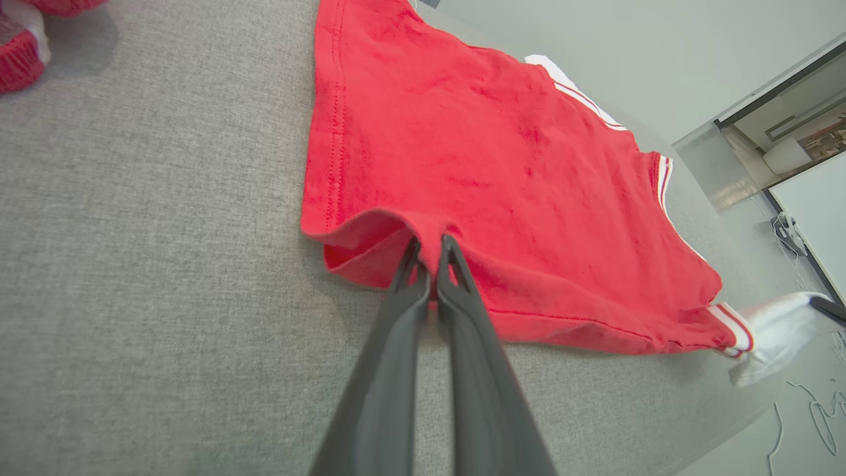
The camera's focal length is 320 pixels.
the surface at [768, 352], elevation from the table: 5.7 centimetres
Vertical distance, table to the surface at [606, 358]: 0.0 centimetres
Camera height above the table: 15.2 centimetres
